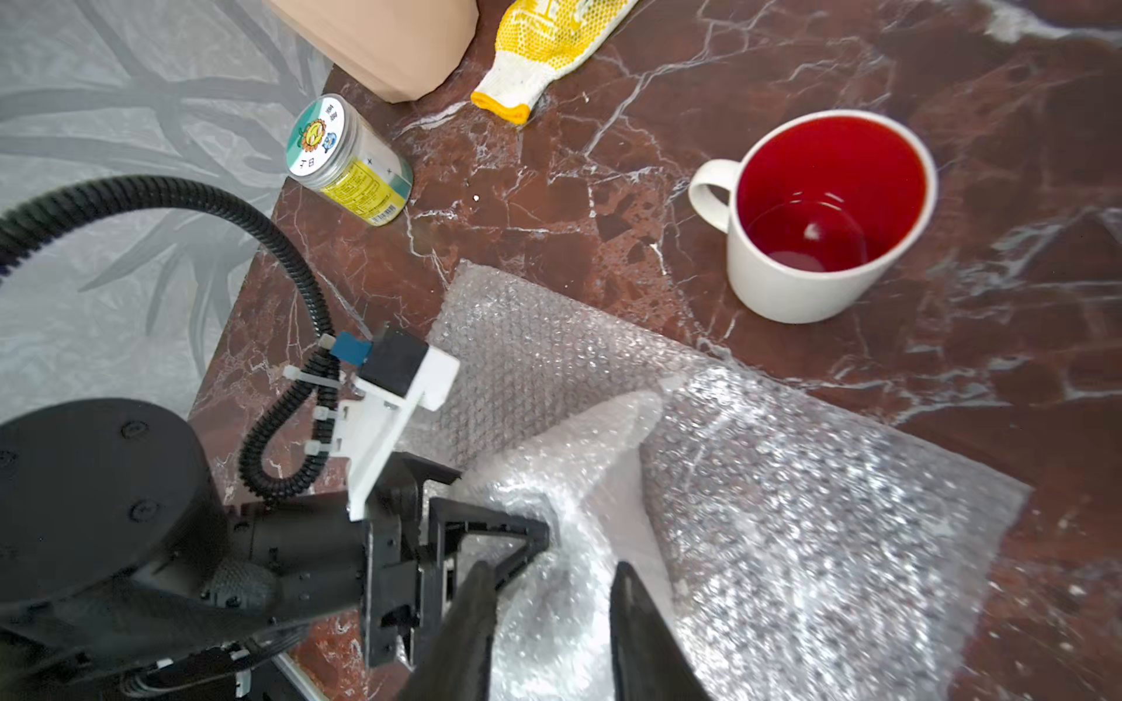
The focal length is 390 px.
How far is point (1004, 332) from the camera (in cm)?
21.8
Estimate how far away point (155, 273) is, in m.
0.486
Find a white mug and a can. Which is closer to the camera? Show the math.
White mug: pixel (847, 162), depth: about 21.5 cm
Can: pixel (345, 162), depth: about 35.6 cm
Compare the depths: 21.5 < 35.6
Closer to the camera: white mug
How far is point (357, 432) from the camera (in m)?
0.209
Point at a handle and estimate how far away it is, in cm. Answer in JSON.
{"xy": [719, 173], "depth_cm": 23.1}
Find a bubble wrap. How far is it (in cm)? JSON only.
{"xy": [827, 529], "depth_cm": 23.0}
